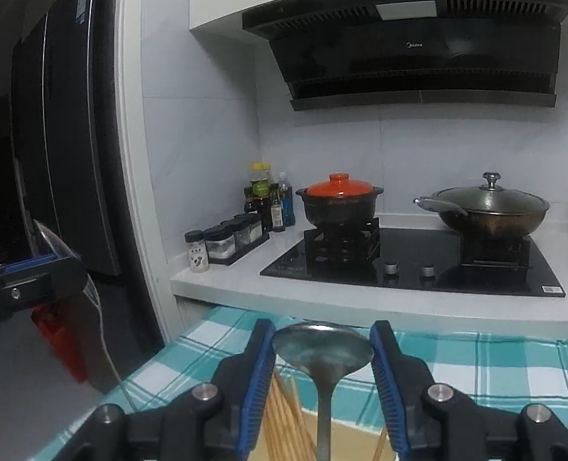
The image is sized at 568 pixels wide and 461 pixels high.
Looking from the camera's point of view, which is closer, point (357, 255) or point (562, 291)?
point (562, 291)

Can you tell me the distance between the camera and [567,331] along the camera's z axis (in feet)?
1.481

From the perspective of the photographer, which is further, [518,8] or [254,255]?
[254,255]

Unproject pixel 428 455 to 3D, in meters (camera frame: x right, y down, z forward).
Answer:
(0.030, 0.050, 0.056)

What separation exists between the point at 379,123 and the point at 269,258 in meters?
0.591

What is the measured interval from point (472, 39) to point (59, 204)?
147.6cm

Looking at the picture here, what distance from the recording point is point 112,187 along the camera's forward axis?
0.811 metres

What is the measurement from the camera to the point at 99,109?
0.760 m

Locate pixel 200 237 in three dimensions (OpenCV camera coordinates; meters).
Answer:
(-0.231, 0.020, 0.912)

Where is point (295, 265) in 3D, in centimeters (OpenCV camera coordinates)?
(2.9, 9.3, 88.6)

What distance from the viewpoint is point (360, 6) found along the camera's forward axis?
0.692 m

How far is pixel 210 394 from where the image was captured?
3.01 inches

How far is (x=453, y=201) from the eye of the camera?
0.746m

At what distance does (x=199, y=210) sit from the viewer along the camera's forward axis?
39.81 inches

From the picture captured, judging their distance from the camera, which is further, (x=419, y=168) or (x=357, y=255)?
(x=419, y=168)

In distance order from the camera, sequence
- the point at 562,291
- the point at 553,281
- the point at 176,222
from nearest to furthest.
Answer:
the point at 562,291 → the point at 553,281 → the point at 176,222

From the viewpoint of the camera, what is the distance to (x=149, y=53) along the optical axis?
0.768 meters

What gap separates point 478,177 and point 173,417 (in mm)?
1152

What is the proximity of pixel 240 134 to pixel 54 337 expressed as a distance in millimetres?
1457

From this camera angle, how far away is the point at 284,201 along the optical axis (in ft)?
4.074

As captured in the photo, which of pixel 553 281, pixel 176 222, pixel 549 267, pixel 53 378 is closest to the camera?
pixel 553 281

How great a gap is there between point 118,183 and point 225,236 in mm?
346

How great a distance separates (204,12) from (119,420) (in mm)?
1075
